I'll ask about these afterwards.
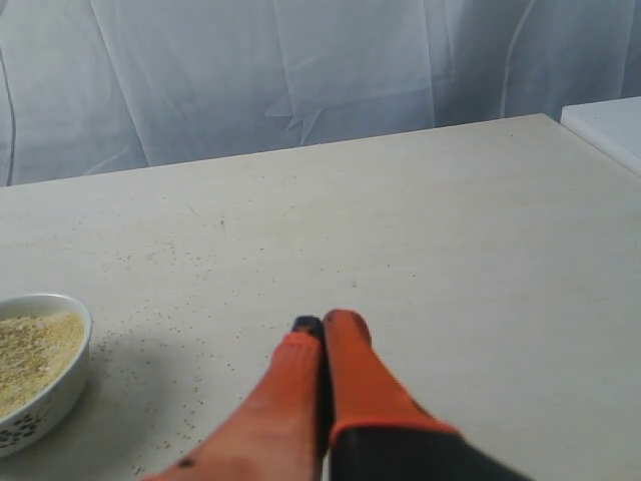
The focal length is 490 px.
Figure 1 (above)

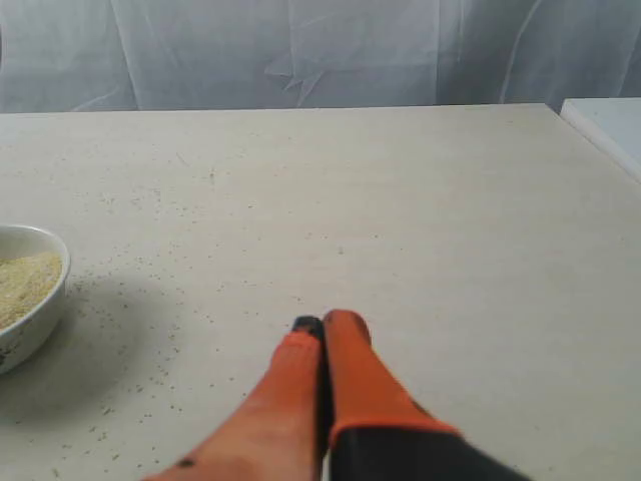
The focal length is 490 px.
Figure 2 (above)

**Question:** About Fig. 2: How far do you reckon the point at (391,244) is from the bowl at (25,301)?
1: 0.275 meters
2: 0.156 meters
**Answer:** 1

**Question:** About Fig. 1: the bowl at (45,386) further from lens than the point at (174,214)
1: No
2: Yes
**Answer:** 1

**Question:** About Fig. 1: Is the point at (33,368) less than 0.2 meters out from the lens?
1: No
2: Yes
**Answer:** 1

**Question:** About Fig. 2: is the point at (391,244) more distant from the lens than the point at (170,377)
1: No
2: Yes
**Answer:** 2

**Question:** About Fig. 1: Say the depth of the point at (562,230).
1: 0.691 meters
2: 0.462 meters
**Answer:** 2

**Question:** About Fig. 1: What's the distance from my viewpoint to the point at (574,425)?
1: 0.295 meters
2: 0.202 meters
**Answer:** 1

